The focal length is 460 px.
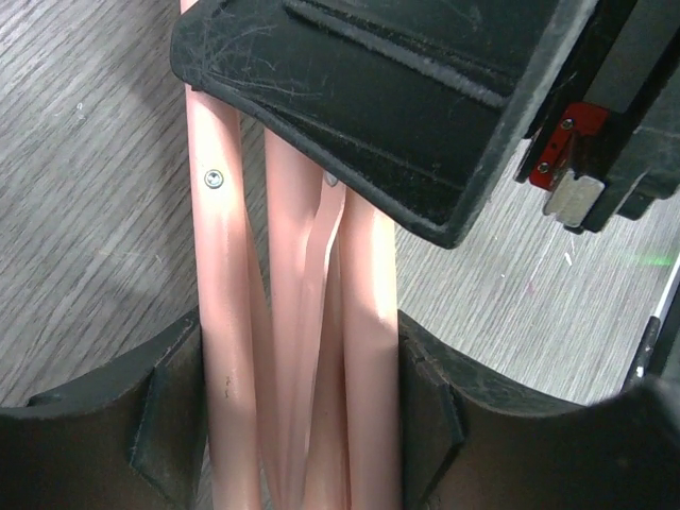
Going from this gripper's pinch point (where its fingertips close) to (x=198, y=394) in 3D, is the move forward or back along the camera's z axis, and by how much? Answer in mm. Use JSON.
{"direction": "back", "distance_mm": 32}

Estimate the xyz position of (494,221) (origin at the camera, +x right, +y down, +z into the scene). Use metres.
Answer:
(0.073, -0.016, 0.225)

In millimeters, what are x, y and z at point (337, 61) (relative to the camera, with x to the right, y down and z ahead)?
(-1, -37, 87)

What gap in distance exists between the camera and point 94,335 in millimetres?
130

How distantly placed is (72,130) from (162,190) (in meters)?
0.030

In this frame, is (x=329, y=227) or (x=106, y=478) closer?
(x=106, y=478)

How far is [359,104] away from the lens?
3.43 inches

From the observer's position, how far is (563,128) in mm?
97

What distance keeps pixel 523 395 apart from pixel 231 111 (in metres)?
0.088

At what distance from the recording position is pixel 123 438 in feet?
0.232

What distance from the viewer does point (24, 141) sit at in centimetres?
11.8

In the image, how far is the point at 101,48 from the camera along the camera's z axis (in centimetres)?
12.8

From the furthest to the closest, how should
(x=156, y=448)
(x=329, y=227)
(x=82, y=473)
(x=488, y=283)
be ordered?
1. (x=488, y=283)
2. (x=329, y=227)
3. (x=156, y=448)
4. (x=82, y=473)

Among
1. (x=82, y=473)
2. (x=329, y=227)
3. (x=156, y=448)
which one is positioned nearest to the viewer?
(x=82, y=473)

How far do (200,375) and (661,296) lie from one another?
0.320 metres

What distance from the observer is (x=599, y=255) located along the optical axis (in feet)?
0.904

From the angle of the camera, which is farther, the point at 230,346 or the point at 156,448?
the point at 230,346

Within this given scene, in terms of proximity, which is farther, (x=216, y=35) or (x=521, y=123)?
(x=216, y=35)

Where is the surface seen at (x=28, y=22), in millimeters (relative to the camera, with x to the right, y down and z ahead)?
(-85, -63, 118)

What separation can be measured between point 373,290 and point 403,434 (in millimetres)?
37

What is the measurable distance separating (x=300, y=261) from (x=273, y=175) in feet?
0.076

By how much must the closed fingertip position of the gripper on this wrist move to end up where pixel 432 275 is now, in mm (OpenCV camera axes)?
(54, -10, 55)

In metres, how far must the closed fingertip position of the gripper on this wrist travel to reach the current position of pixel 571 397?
0.193

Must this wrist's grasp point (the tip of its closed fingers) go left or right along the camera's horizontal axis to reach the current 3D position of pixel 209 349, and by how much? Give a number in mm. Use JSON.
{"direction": "left", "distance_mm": 19}

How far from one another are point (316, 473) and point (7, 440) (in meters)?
0.088

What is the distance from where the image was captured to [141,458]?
0.078 metres

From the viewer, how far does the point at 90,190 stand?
0.420 ft
